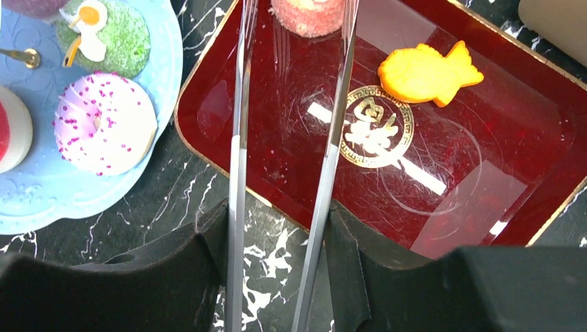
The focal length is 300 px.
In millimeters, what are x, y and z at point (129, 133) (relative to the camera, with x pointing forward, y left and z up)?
(187, 103, 23)

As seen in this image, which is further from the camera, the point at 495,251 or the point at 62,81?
the point at 62,81

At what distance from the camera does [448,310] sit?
0.04 meters

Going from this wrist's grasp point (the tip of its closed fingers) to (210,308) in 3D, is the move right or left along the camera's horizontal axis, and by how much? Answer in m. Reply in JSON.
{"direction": "left", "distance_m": 0.020}

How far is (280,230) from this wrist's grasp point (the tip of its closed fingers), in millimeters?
79

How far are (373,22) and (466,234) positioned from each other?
0.16 metres

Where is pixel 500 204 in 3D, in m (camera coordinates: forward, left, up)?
(0.201, -0.139, -0.024)

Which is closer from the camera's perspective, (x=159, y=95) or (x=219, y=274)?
(x=219, y=274)

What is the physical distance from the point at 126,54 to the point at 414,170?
0.687ft

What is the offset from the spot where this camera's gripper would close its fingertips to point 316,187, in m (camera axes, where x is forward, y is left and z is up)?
(0.065, -0.024, 0.004)

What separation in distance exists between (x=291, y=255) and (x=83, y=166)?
152 millimetres

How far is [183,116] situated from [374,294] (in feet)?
0.61

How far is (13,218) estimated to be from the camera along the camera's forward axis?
22.6 cm

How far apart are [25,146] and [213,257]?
21.9 cm

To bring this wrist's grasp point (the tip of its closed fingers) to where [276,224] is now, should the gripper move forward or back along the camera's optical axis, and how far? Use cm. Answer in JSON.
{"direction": "forward", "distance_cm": 7.3}

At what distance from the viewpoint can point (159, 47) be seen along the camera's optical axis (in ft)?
0.67

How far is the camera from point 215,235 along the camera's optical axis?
105 millimetres

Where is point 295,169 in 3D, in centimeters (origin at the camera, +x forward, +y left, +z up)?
(21.4, -0.1, -0.1)

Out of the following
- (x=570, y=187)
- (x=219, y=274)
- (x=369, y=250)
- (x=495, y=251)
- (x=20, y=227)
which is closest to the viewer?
(x=495, y=251)

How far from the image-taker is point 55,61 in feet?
0.74

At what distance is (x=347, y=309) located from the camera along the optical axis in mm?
85

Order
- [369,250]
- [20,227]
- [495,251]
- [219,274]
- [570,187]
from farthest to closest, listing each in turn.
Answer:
[20,227] > [570,187] > [219,274] > [369,250] > [495,251]

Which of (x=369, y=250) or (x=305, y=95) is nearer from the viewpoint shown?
(x=369, y=250)

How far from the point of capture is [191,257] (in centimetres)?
8.1

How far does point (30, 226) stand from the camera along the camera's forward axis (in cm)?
22.1

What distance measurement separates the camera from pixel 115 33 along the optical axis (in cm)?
18.9

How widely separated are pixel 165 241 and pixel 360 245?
0.06 metres
